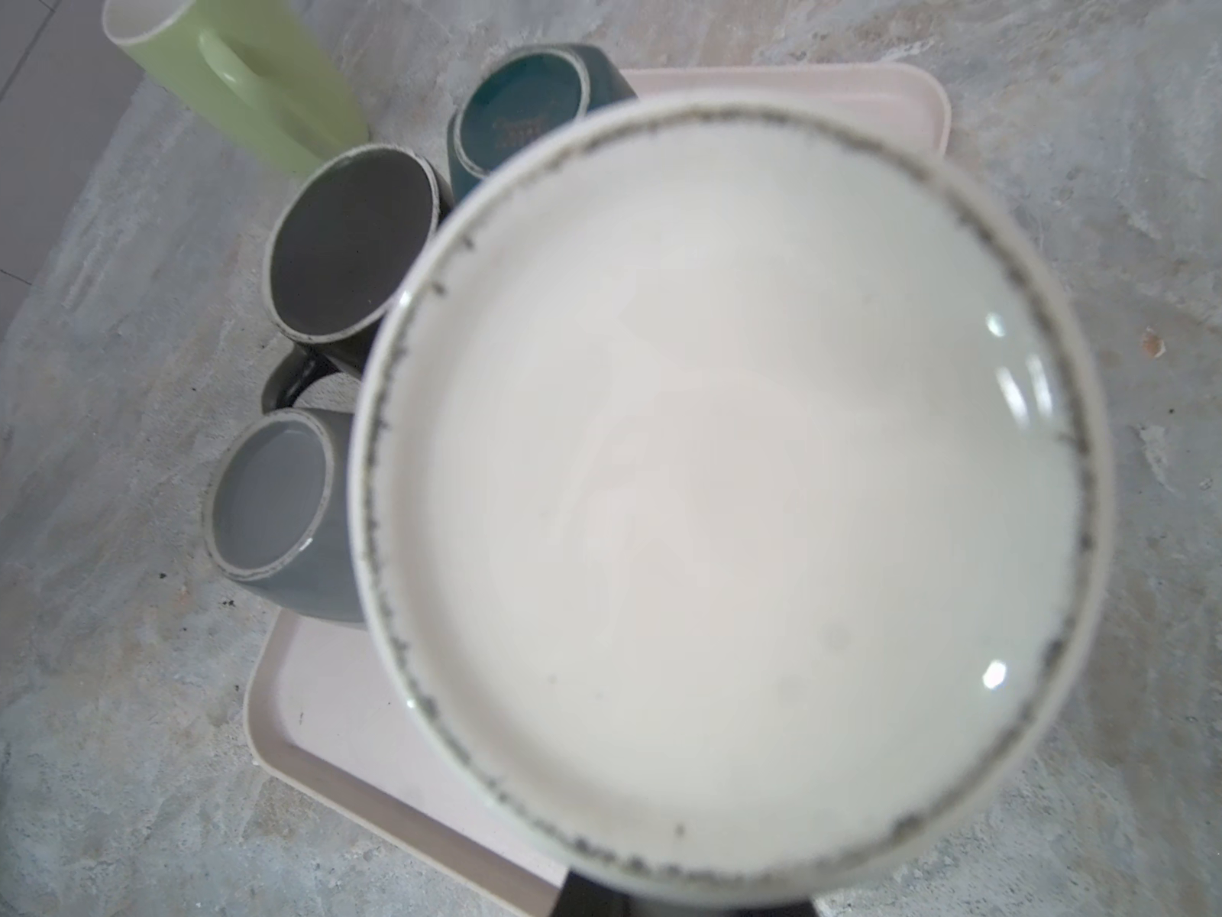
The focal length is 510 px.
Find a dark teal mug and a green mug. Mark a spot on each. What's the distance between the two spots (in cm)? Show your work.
Dark teal mug: pixel (549, 84), depth ≈ 16.1 cm
Green mug: pixel (233, 55), depth ≈ 27.2 cm
Offset across the image ≈ 21.8 cm
Depth offset = 27.2 − 16.1 = 11.1 cm
Total distance = √(offset across the image² + depth offset²) = √(21.8² + 11.1²) = 24.5 cm
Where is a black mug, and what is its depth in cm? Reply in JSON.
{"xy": [355, 227], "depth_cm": 19.6}
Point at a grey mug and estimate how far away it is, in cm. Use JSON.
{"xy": [274, 517], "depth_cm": 16.7}
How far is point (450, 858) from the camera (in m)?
0.220
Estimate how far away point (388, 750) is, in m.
0.247
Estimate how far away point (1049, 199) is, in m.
0.234
